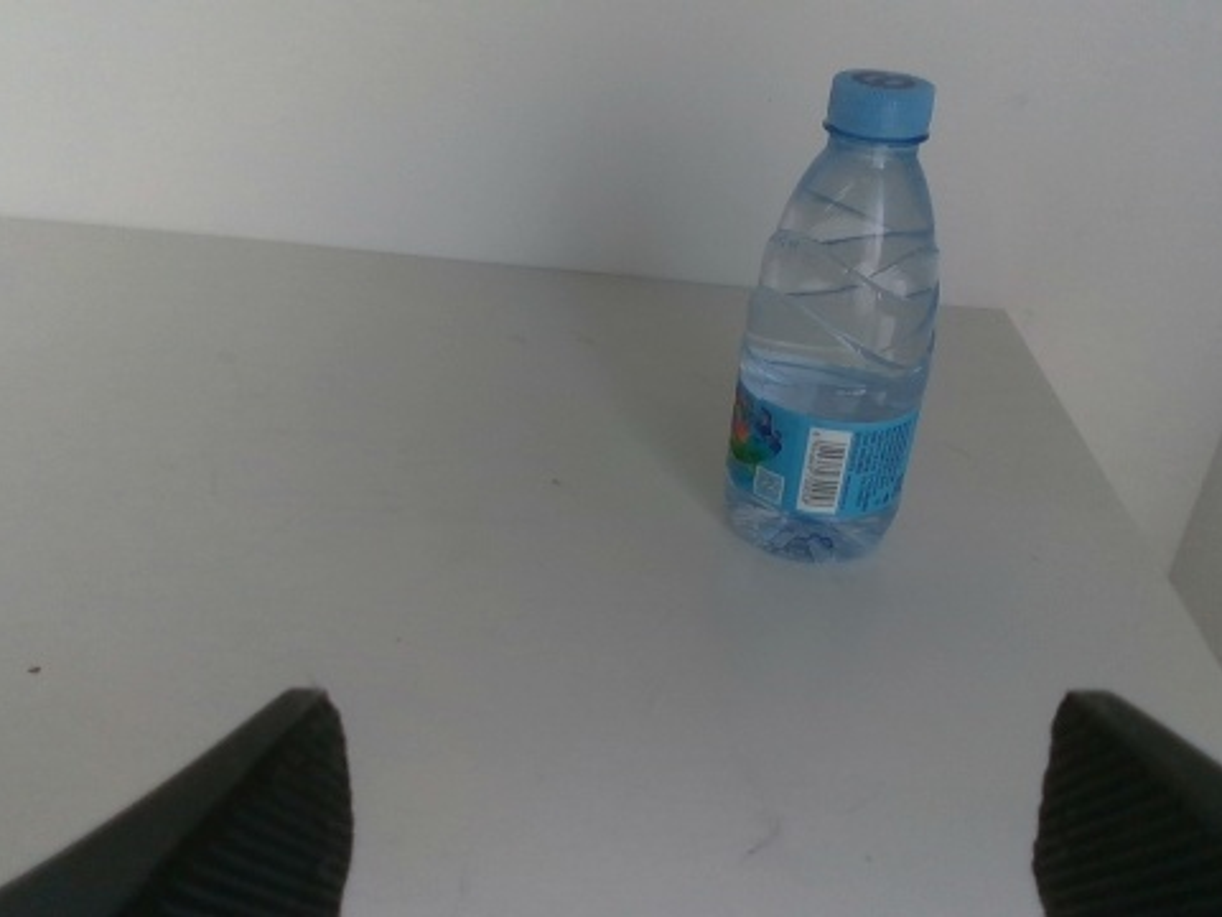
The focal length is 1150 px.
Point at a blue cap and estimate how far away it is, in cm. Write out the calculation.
Location: (882, 103)
Opposite edges: (829, 97), (930, 114)
Size in the image = sqrt((930 - 829)**2 + (114 - 97)**2) = 102 px
Physical size ~ 3.1 cm
Depth = focal length * physical size / size in the image = 1150 * 3.1 / 102 = 35.0 cm
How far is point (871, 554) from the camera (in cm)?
43.2
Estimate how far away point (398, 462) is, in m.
0.46
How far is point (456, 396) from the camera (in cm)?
50.6
